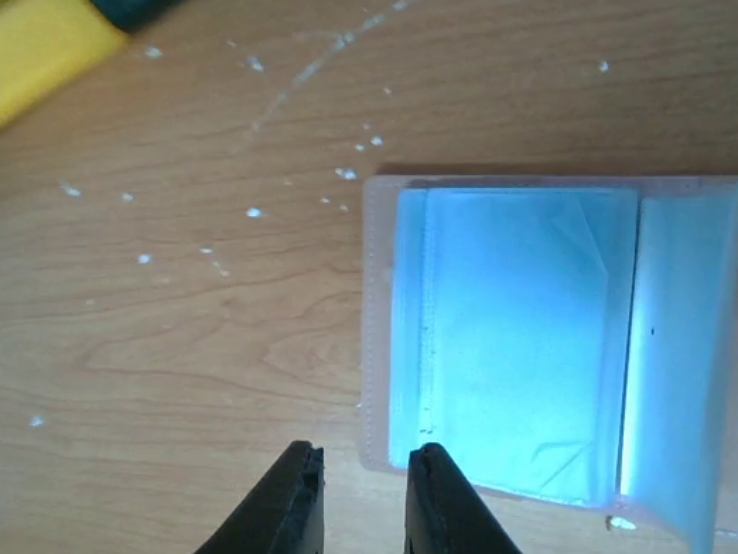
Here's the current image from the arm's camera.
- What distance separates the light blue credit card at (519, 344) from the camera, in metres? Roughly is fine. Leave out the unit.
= 0.17
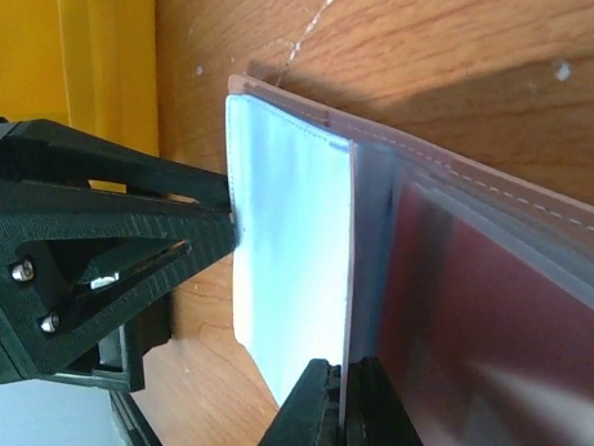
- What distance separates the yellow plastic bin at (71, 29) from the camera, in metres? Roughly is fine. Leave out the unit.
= 0.23
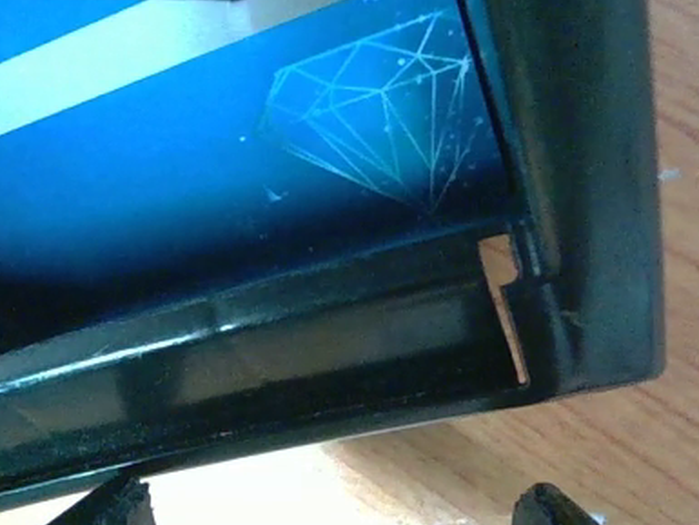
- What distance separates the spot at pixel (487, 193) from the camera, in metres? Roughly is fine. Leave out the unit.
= 0.09
